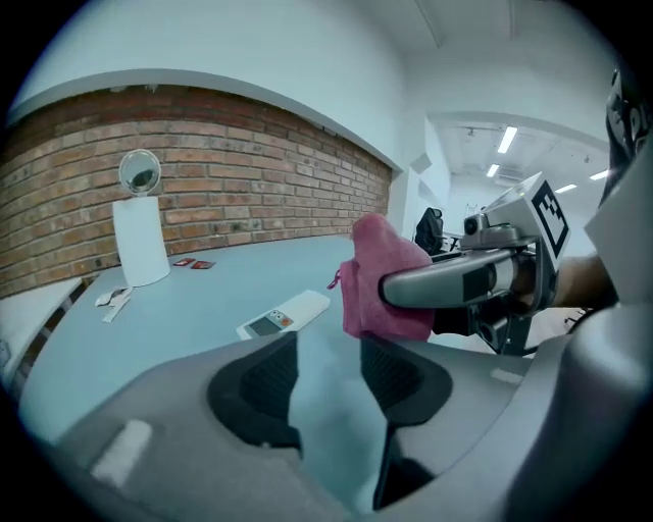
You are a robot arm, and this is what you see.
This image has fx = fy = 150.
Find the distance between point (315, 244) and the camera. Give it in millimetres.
764 millimetres

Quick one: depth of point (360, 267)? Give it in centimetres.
12.3 centimetres

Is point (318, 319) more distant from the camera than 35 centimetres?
no

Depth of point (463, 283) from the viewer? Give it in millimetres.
82 millimetres

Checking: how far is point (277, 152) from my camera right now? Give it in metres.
0.639 metres

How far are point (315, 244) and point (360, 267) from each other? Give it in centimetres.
65.1 centimetres

